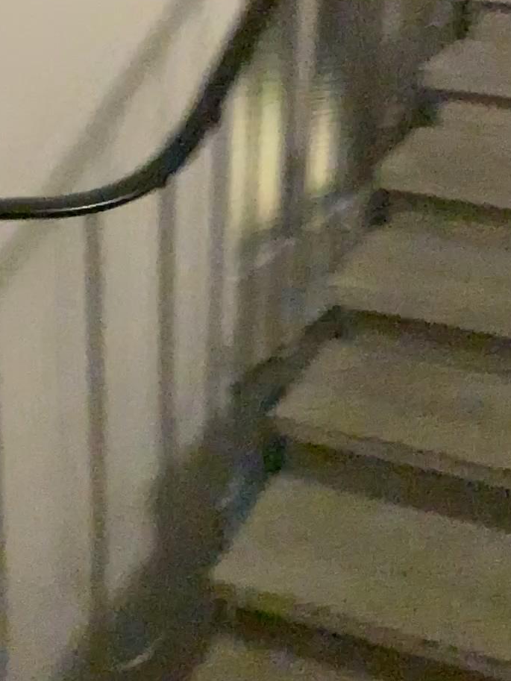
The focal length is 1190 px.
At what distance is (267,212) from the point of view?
106 inches

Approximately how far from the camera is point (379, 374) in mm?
2400

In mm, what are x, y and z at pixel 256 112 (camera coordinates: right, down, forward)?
(1, -508, 2640)

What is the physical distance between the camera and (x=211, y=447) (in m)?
2.85

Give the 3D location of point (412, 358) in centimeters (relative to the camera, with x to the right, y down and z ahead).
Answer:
(32, 4, 244)

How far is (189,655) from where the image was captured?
294cm

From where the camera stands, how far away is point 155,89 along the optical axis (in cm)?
231

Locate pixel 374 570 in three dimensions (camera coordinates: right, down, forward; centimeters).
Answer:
(21, 41, 211)

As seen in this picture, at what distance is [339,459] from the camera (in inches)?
94.5

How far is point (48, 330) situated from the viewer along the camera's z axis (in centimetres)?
220

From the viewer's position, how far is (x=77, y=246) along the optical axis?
222 centimetres

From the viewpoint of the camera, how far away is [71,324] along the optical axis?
2.26 m

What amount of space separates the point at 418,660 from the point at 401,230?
94cm
